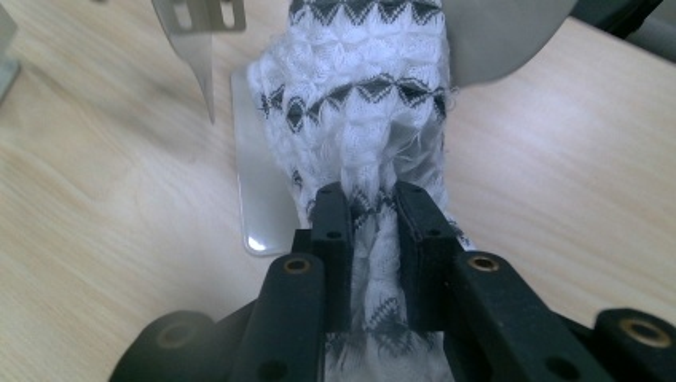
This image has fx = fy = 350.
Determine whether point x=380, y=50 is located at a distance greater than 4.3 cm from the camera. Yes.
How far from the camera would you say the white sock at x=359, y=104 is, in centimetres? I'd estimate 9.8 cm.
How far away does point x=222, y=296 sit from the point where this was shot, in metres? About 0.167 m from the camera.
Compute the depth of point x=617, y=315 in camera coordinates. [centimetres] About 5.8 cm.
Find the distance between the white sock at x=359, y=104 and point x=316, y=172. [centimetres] I get 2.6 cm.
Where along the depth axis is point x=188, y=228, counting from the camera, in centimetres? Roughly 18.1 cm from the viewpoint.
